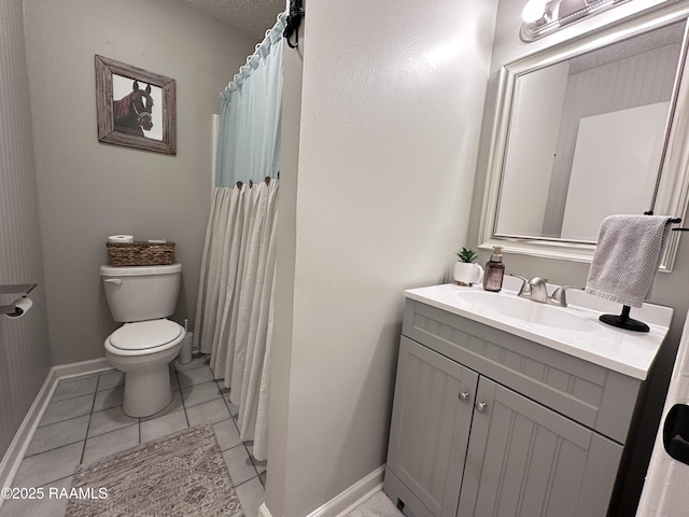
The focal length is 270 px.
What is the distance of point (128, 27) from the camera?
1680 millimetres

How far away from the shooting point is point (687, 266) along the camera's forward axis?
869 millimetres

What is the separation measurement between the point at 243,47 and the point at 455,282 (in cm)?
231

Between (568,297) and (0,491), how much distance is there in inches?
91.5

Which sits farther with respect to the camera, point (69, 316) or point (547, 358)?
point (69, 316)

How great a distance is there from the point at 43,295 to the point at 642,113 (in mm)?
3000

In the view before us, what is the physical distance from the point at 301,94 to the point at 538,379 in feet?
3.34

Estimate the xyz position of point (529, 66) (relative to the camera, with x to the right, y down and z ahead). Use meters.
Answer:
(0.82, -0.85, 1.20)

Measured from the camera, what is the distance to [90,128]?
5.39ft

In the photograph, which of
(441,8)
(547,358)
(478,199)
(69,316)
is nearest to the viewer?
(547,358)

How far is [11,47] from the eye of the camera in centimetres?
127

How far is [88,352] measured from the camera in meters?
1.81

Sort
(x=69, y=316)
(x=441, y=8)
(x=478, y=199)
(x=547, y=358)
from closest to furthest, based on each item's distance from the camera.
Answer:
(x=547, y=358) → (x=441, y=8) → (x=478, y=199) → (x=69, y=316)

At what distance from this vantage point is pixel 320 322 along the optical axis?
0.91 metres

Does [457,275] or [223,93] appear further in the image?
[223,93]

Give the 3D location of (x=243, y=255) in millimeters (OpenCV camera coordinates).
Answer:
(-577, -15, 1555)

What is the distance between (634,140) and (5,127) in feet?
8.42

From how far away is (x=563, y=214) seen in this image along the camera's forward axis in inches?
45.2

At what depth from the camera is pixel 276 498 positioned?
97 cm

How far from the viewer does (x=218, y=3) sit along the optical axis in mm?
1798

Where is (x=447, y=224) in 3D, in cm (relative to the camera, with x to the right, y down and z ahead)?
(49, -16, 130)

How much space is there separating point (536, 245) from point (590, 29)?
843 millimetres
